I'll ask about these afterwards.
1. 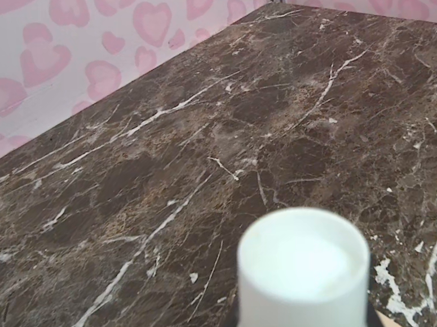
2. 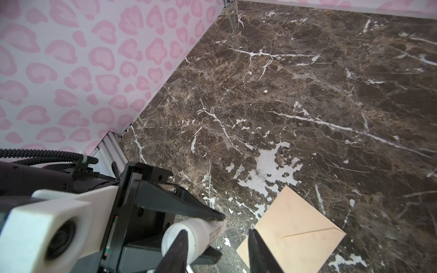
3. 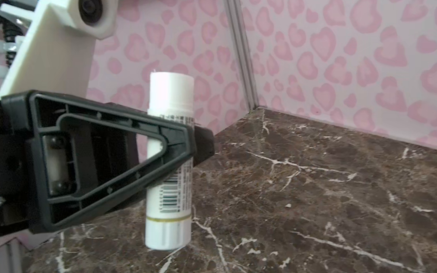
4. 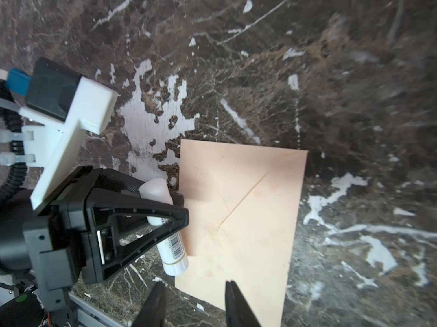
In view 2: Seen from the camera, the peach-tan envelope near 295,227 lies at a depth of 0.282 m.
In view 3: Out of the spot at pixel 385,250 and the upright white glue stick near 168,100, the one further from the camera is the spot at pixel 385,250.
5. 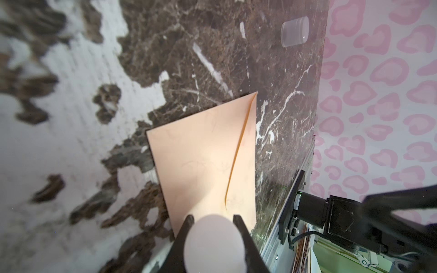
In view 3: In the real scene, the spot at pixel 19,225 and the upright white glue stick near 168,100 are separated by 0.095 m, point to point.
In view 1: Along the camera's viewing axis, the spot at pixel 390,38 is 0.528 m out.
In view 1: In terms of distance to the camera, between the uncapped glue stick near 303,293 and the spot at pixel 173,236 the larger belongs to the spot at pixel 173,236.
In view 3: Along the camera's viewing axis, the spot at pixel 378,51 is 0.548 m out.
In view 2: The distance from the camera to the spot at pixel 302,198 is 0.294 m.
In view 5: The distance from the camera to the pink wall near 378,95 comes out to 0.456 m.
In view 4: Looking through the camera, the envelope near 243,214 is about 0.182 m away.
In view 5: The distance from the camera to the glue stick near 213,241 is 0.059 m.
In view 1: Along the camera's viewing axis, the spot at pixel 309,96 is 0.470 m out.
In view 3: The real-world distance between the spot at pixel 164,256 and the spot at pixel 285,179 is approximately 0.271 m.
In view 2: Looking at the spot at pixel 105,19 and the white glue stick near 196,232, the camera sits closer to the white glue stick near 196,232.
